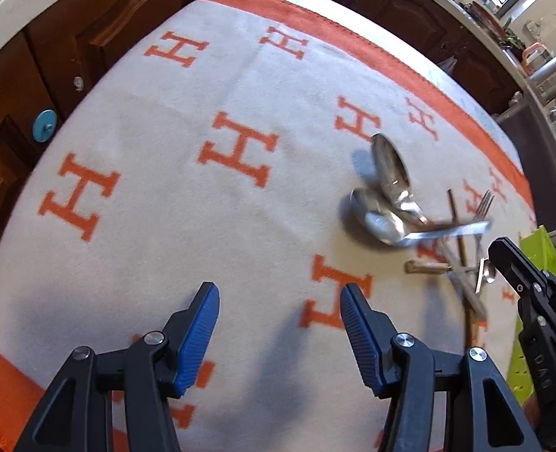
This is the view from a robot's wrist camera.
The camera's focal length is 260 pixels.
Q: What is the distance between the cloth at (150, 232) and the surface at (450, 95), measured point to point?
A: around 0.457 metres
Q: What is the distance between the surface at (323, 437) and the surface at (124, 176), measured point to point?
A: around 0.202 metres
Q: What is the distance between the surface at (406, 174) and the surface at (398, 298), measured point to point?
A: around 0.095 metres
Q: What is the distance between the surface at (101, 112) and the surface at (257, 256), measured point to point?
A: around 0.147 metres
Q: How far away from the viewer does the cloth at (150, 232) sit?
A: around 0.131 metres
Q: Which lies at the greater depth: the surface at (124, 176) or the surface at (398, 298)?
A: the surface at (398, 298)
